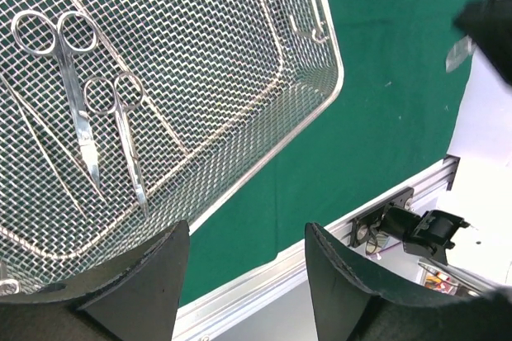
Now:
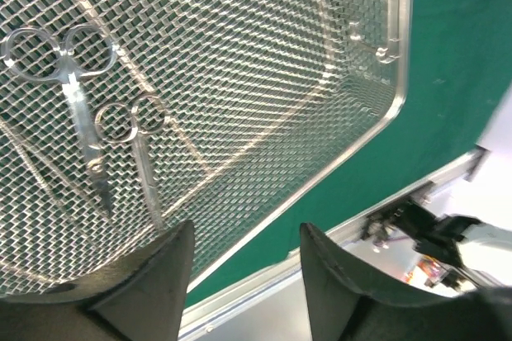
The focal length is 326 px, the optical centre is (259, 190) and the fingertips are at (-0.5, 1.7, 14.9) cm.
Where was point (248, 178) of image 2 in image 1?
[222, 161]
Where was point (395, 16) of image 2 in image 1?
[319, 3]
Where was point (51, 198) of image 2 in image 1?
[46, 162]
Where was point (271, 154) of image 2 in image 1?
[241, 140]
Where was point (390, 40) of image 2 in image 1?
[320, 23]
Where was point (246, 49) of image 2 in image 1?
[207, 40]
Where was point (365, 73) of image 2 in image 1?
[310, 61]
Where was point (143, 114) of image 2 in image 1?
[124, 91]
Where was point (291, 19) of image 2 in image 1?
[241, 18]
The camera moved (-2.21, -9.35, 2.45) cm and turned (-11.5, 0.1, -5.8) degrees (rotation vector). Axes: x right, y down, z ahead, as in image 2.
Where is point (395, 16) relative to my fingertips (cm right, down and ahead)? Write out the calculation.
Same point in image 1: (319, 3)
Lens distortion: small
Without the rotation = (319, 3) rotated by (11.5, -0.1, 5.8) degrees = (353, -88)
Parallax in y = -88 − 16 = -104 px
Pixels from centre = -88 − 190 = -278 px
Depth = (focal length × move down − pixels from centre × move ahead) / parallax = (326 × (-9.35) − (-278) × 2.45) / (-104) = (-3048.1 − (-681.1)) / (-104) = -2367 / (-104) = 22.8 cm
Right of the camera ≈ 9.7 cm
Down from the camera ≈ -12.3 cm
From the fingertips = (right, down, depth) − fingertips = (9.7, -12.3, 22.8) − (-0.5, 1.7, 14.9) = (10.2, -14.0, 7.9) cm
Between the fingers? no
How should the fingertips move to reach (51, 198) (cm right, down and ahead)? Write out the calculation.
Same point in image 1: (46, 162)
Lens distortion: small
Without the rotation = (46, 162) rotated by (11.5, -0.1, 5.8) degrees = (43, 71)
Parallax in y = 71 − 198 = -127 px
Pixels from centre = 71 − 190 = -119 px
Depth = (focal length × move down − pixels from centre × move ahead) / parallax = (326 × (-9.35) − (-119) × 2.45) / (-127) = (-3048.1 − (-291.55)) / (-127) = -2756.55 / (-127) = 21.7 cm
Right of the camera ≈ -14.0 cm
Down from the camera ≈ 0.6 cm
From the fingertips = (right, down, depth) − fingertips = (-14.0, 0.6, 21.7) − (-0.5, 1.7, 14.9) = (-13.5, -1.1, 6.8) cm
Between the fingers? no
